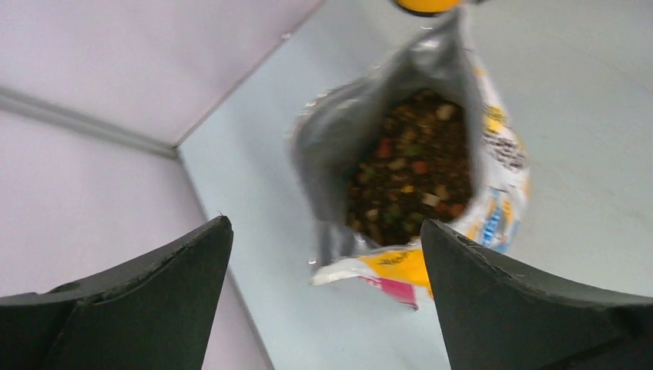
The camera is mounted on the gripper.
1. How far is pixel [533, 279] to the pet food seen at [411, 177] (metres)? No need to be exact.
0.29 metres
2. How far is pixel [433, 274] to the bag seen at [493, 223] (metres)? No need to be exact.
0.16 metres
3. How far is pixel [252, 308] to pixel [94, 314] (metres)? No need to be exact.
0.58 metres
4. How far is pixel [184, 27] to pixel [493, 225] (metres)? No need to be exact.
0.59 metres
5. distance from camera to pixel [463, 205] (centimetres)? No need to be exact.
34 centimetres
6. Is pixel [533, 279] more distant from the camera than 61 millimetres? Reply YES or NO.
YES
